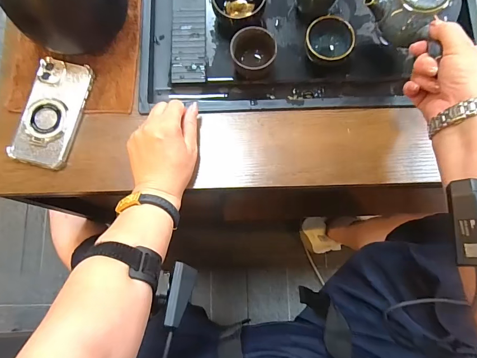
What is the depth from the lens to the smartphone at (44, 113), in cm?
43.6
